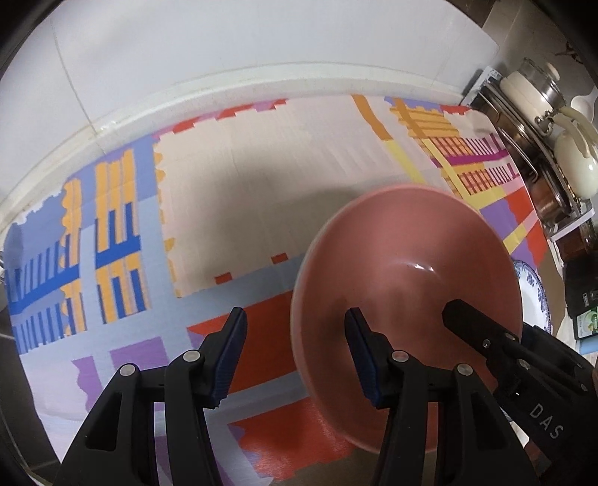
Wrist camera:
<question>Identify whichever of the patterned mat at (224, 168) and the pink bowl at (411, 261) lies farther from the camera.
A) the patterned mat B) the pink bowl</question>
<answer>A) the patterned mat</answer>
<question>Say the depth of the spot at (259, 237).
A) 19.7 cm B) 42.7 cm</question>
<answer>A) 19.7 cm</answer>
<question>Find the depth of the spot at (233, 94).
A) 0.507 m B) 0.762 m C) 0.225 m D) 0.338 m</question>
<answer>C) 0.225 m</answer>
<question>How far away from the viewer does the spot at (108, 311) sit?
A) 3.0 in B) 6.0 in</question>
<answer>B) 6.0 in</answer>
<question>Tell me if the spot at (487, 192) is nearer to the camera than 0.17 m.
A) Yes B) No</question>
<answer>B) No</answer>
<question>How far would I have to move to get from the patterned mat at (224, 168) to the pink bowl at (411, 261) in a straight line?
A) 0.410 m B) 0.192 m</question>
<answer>B) 0.192 m</answer>
